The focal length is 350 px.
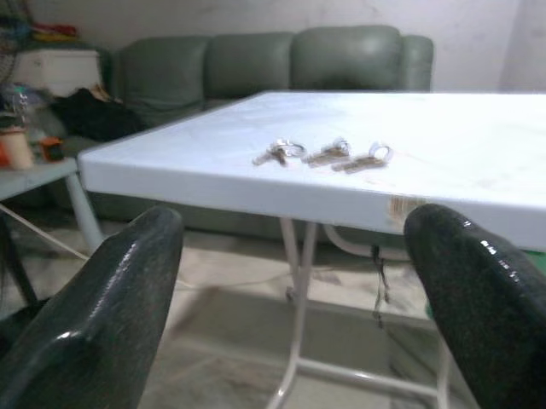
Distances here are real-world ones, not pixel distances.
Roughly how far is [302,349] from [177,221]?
1.007 meters

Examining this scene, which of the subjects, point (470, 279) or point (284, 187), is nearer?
point (470, 279)

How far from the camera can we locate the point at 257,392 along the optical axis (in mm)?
891

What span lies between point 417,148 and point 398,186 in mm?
141

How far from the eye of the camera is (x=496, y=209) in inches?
11.21

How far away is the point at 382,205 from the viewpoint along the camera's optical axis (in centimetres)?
31.2

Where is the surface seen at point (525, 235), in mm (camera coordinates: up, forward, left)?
(-31, 286, -210)

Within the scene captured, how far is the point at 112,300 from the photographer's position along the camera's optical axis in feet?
0.198

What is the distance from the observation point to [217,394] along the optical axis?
0.888 m

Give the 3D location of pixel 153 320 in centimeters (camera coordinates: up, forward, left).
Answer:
(-2.7, 7.6, 2.6)

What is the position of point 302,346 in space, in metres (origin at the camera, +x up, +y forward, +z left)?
(-0.433, 1.010, -0.086)

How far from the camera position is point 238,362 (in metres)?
0.977

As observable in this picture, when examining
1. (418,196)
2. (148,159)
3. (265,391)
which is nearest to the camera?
(418,196)

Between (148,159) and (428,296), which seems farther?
(148,159)

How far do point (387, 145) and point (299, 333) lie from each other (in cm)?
54.7

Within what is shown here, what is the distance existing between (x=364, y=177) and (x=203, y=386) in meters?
0.827

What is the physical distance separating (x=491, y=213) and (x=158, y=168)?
1.101ft

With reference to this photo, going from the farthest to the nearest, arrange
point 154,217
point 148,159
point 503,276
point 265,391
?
point 265,391 > point 148,159 > point 154,217 > point 503,276

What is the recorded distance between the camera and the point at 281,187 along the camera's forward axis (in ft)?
1.121

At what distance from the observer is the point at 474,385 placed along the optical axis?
0.238 ft

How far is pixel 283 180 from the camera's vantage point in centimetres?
34.0

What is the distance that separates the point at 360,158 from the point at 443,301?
0.312m

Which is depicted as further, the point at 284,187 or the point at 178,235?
the point at 284,187
